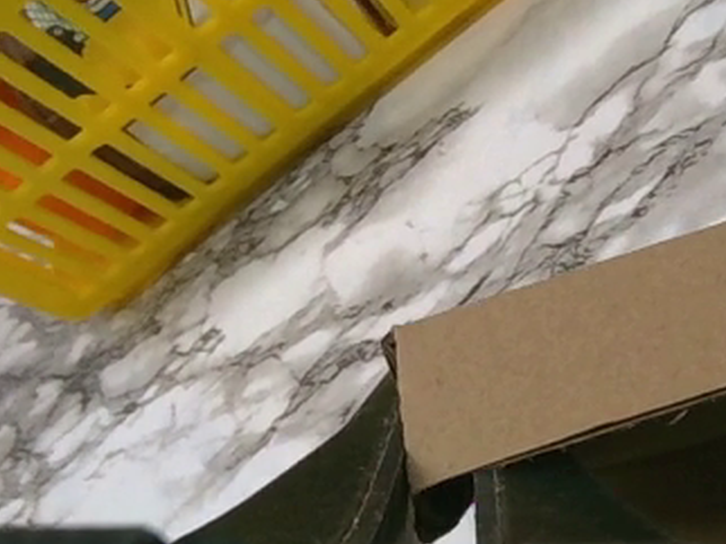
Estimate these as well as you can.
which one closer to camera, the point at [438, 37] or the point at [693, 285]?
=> The point at [693, 285]
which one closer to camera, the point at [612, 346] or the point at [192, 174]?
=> The point at [612, 346]
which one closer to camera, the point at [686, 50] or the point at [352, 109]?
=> The point at [686, 50]
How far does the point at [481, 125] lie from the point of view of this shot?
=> ~29.8 centimeters
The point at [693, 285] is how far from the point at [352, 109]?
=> ~26.1 centimeters
